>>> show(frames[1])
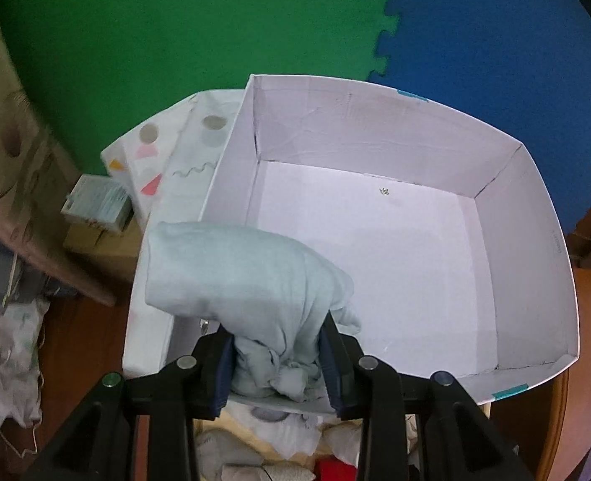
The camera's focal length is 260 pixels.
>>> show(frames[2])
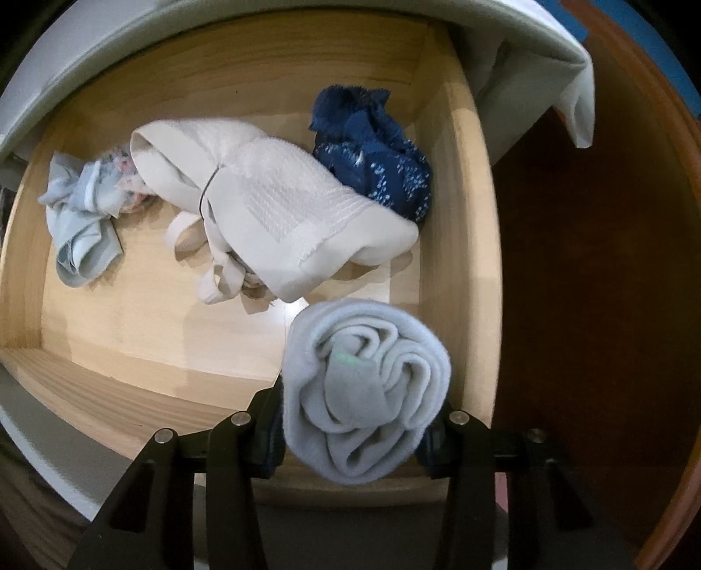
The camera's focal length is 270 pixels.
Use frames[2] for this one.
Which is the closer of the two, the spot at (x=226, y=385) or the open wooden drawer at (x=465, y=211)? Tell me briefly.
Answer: The open wooden drawer at (x=465, y=211) is nearer.
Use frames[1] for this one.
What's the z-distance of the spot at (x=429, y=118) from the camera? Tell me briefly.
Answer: Around 198 millimetres.
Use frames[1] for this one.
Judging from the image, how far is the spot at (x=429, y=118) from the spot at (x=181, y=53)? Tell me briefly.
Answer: The distance is about 356 millimetres.
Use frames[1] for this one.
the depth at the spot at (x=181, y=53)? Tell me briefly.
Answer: The spot at (x=181, y=53) sits about 290 millimetres away.
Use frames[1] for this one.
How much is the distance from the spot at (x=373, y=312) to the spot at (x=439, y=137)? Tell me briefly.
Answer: Approximately 180 millimetres.
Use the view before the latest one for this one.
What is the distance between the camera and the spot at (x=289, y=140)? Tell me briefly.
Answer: Estimated at 239 millimetres.
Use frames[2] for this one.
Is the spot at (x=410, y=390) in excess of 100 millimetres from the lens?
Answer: no
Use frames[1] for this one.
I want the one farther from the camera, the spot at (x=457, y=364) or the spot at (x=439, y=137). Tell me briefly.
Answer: The spot at (x=439, y=137) is deeper.
